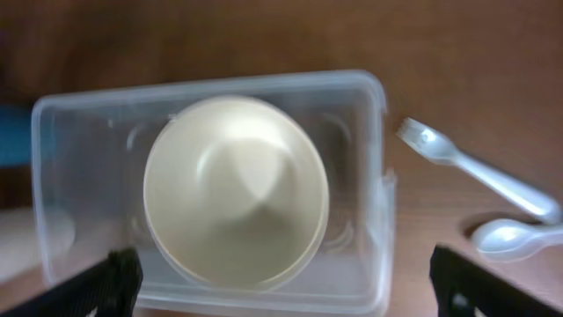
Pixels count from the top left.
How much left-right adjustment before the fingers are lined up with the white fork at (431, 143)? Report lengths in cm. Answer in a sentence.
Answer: Seen from the wrist camera, the white fork at (431, 143) is offset from the fingertips by 15.1 centimetres right.
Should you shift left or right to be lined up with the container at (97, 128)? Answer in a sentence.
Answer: With respect to the fingers, the container at (97, 128) is located on the left.
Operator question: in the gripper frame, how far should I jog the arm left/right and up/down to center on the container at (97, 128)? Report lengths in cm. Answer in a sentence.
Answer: The in-plane displacement from the gripper axis to the container at (97, 128) amounts to 21.6 centimetres left and 3.6 centimetres down.
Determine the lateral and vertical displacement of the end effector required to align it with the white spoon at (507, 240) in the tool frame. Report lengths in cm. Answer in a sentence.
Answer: The in-plane displacement from the gripper axis to the white spoon at (507, 240) amounts to 22.1 centimetres right and 11.7 centimetres down.
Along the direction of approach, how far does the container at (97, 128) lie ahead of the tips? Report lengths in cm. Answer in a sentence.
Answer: Counting only the direction the gripper points, the container at (97, 128) is ahead of the jaw tips by 24.5 centimetres.
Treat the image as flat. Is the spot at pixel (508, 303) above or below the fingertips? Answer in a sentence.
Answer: The spot at pixel (508, 303) appears below the fingertips in the image.
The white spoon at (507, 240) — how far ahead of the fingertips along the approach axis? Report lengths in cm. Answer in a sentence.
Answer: Along the gripper's pointing direction, the white spoon at (507, 240) lies ahead of the fingertips by 14.7 centimetres.
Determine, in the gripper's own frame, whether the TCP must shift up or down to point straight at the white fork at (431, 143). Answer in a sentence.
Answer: To aim directly at the white fork at (431, 143), the end effector must shift, in its own frame, down.
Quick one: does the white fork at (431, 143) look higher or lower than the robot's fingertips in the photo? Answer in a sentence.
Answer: In the photo, the white fork at (431, 143) appears higher than the robot's fingertips.
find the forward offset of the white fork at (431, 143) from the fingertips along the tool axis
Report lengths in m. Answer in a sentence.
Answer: Along the gripper's pointing direction, the white fork at (431, 143) lies ahead of the fingertips by 0.194 metres.
